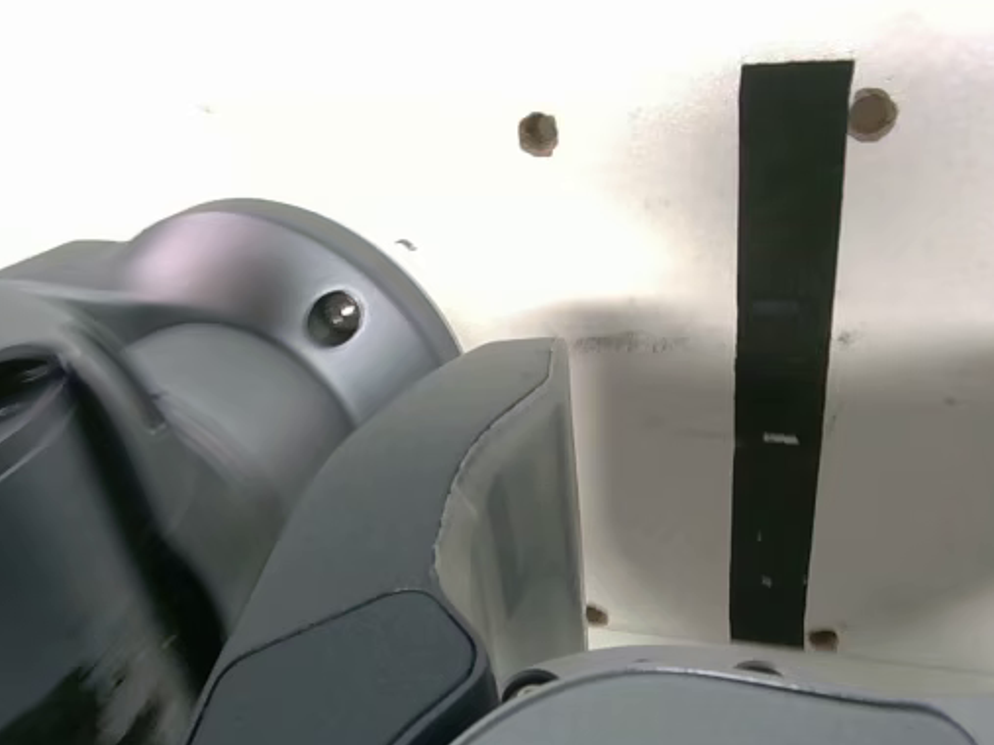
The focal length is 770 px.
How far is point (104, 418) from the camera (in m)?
0.115
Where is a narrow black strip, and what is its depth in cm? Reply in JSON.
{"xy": [785, 338], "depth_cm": 16.6}
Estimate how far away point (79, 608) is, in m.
0.110
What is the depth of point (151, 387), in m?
0.141
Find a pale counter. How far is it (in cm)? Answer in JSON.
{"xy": [410, 63], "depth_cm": 15.6}
